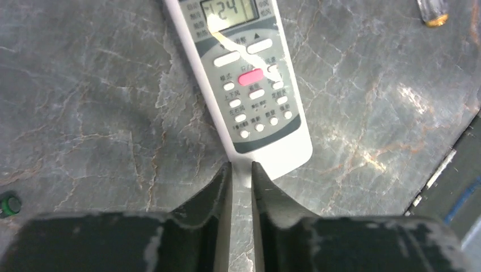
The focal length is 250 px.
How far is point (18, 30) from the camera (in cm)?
11.0
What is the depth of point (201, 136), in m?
0.152
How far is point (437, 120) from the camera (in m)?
0.217
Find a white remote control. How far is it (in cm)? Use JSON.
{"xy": [229, 29], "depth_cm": 12.5}
